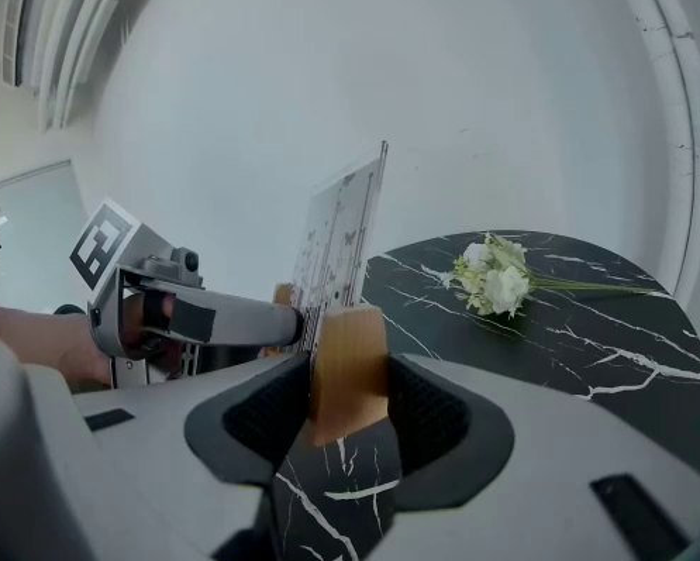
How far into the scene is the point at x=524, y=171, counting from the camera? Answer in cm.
44 cm from the camera.
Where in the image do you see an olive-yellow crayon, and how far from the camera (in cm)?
I can't see the olive-yellow crayon here.
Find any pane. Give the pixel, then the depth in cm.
x=340, y=243, 12 cm
